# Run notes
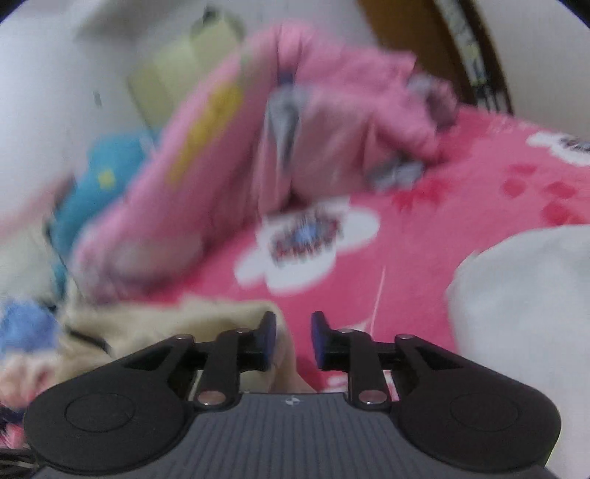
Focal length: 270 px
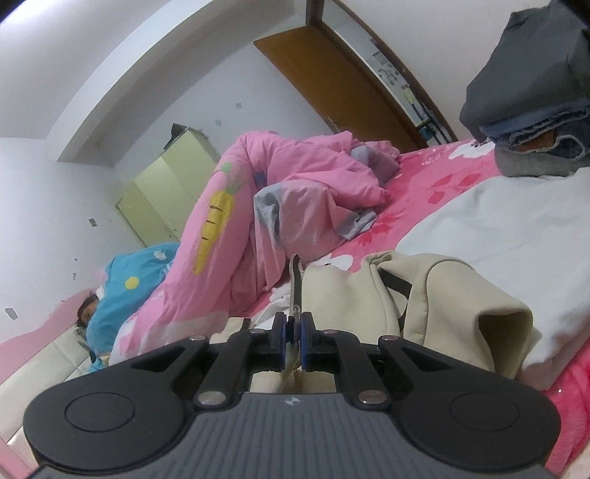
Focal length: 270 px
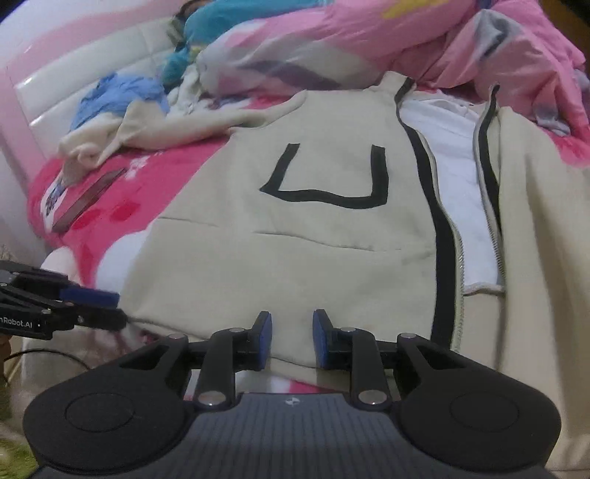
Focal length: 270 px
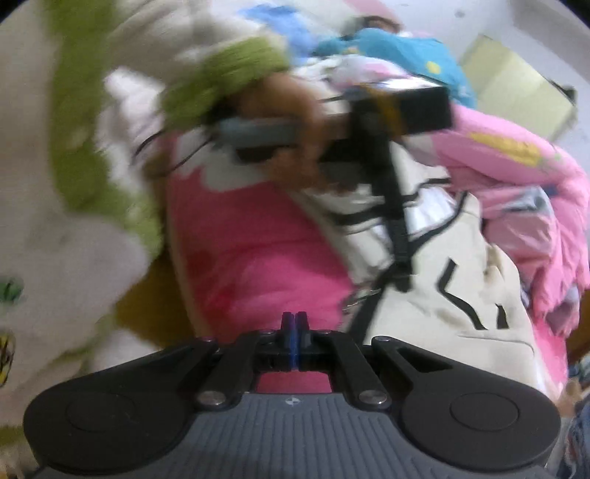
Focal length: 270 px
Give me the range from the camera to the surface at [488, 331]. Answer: 21.1 cm.
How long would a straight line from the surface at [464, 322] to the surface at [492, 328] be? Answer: 5.1 cm.
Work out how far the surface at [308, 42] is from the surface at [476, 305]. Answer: 80.6 cm.
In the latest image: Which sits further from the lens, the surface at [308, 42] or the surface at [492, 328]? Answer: The surface at [308, 42].
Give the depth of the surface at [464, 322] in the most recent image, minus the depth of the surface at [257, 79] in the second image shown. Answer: -207.0 cm.
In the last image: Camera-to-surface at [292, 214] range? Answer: 23.0 cm.
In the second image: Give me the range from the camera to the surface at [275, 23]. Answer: 208.5 cm.
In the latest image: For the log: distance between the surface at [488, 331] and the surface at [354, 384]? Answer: 23.5 cm.
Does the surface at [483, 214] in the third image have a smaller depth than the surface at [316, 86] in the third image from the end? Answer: Yes.
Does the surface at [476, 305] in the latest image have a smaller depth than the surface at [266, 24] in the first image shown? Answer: Yes.
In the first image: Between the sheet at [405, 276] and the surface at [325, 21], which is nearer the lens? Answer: The sheet at [405, 276].
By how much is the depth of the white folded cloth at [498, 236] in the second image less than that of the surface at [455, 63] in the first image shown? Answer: 118.4 cm.
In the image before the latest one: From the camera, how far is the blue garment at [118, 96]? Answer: 44.8 cm.
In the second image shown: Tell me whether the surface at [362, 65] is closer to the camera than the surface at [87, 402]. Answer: No.
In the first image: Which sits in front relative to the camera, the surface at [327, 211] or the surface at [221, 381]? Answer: The surface at [221, 381].
